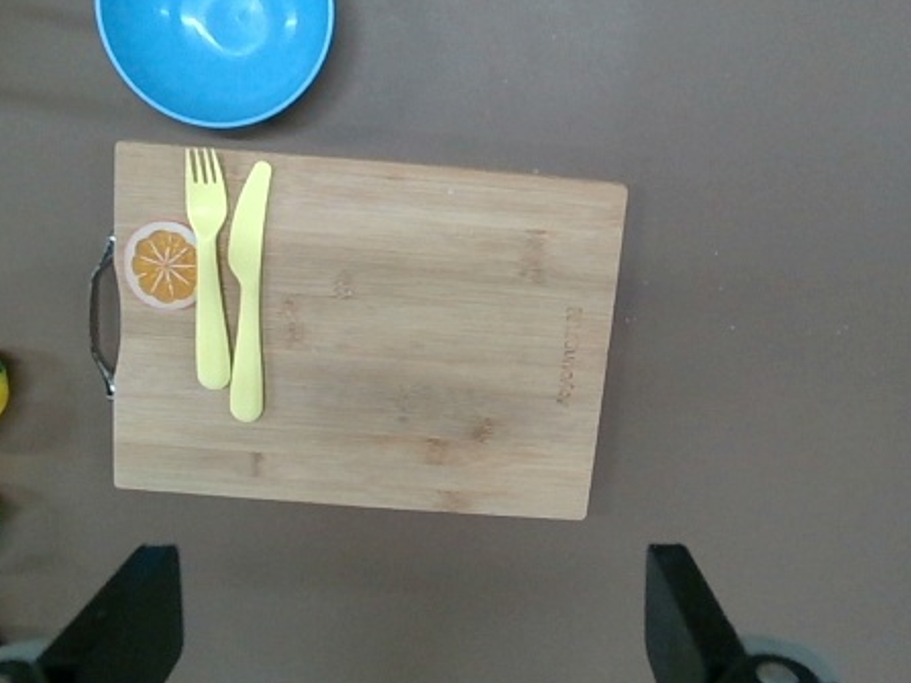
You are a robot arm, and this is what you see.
tool tip to the blue bowl at <217, 11> (m): 0.410
Euclidean distance to the orange at <157, 253> from fingertips (m): 0.395
wrist frame vert delta from the gripper's centerline to the cutting board at <439, 300> (m): up by 0.007
fingertip plane to the yellow plastic fork at <206, 192> (m): 0.341
the yellow plastic fork at <206, 192> horizontal offset from tool tip (m): left by 0.153
vertical aim offset for the yellow plastic fork at <206, 192>, gripper frame (m): up by 0.077
